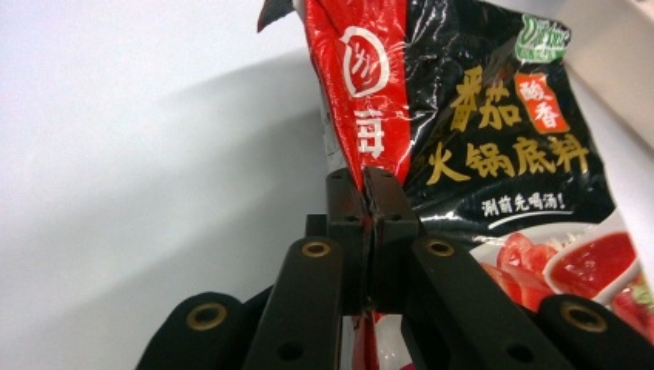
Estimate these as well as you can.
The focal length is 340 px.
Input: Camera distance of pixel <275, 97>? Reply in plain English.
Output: The depth of pixel <275, 97> is 0.176m.
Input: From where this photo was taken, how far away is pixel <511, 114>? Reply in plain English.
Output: From the viewpoint of this photo, pixel <511, 114> is 0.134m away.
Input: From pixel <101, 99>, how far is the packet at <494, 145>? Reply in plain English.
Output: The estimated distance from the packet at <494, 145> to pixel <101, 99> is 0.178m.
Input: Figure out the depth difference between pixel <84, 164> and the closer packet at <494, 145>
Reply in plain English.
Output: The camera's distance to pixel <84, 164> is greater than its distance to the packet at <494, 145> by 0.027m.
